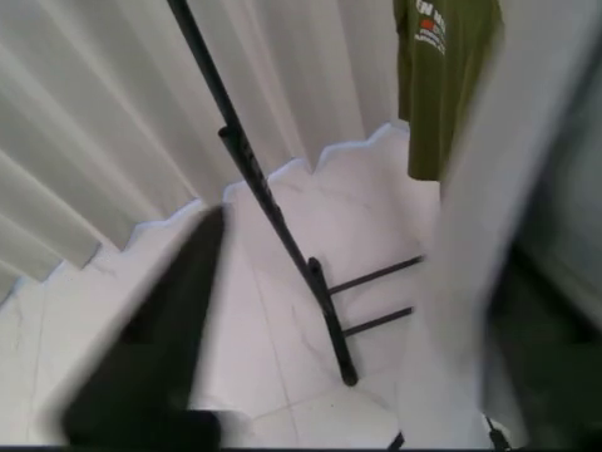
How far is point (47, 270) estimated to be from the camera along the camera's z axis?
5.094 feet

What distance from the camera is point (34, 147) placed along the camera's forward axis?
1214 mm

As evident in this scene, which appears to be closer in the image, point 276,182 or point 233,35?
point 233,35

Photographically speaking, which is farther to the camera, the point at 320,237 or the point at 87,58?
the point at 320,237

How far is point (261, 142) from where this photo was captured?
1.426 meters

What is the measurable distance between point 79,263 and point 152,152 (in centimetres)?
53.3

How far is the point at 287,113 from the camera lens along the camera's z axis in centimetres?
130.8

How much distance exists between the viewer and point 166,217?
1.576 m

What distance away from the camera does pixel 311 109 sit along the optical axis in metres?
1.353

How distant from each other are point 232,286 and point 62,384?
0.603 m

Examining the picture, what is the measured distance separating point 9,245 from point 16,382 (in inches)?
18.09

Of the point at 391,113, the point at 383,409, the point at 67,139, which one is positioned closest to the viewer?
the point at 383,409

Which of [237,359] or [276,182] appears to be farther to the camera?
[276,182]

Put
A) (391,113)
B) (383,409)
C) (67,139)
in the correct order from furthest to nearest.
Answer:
1. (391,113)
2. (67,139)
3. (383,409)

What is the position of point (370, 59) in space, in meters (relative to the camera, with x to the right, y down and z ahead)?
(0.225, -0.536, 1.304)

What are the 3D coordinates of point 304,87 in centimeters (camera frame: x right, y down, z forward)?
(1.1, -43.6, 127.9)

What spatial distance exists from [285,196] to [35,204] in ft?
2.721

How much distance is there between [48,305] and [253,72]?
43.84 inches

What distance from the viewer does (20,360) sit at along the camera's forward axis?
138.1 cm

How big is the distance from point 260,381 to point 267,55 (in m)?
0.918

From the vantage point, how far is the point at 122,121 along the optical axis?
1.252 m

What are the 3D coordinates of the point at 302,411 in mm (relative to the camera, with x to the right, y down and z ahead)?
(6, 493, 1077)

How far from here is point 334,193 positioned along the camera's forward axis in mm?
1448
